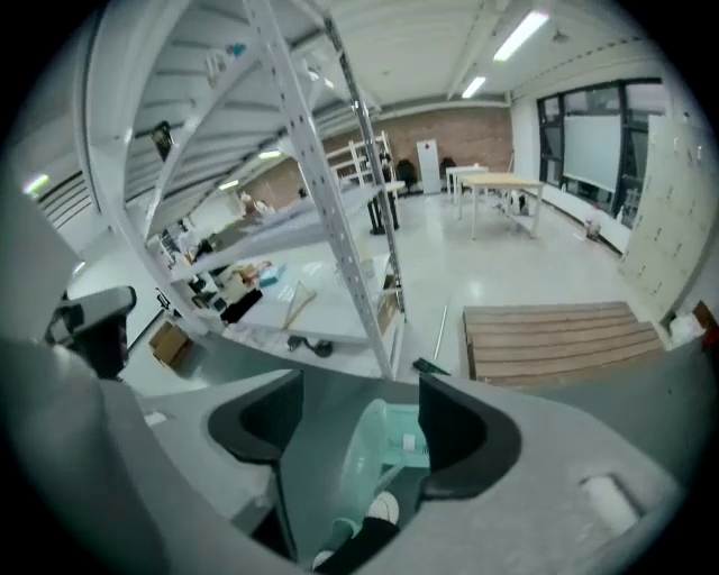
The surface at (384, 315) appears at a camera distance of 41.6 in.
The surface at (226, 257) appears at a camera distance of 20.6 in.
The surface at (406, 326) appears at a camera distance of 52.1 in.
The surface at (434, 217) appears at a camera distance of 116.2 in.
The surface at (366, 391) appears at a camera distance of 28.8 in.
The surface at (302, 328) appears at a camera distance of 28.8 in.
